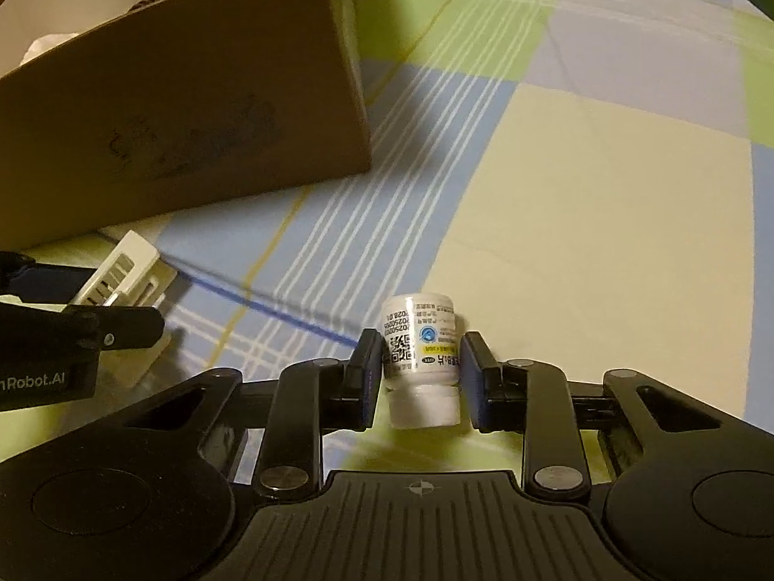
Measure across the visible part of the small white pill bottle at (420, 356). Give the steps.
Real size ≈ 4.0 cm
Edge pixels: (419, 293), (423, 427)
Apparent size = √((423 − 419)² + (427 − 293)²) = 134 px
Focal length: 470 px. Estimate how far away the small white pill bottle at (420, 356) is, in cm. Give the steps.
Depth = focal length × real size / apparent size = 470 × 4.0 / 134 = 14.0 cm
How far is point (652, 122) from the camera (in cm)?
23.4
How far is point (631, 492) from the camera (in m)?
0.052
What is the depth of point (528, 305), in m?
0.186
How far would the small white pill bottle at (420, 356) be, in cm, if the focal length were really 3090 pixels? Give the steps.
Depth = focal length × real size / apparent size = 3090 × 4.0 / 134 = 92.2 cm
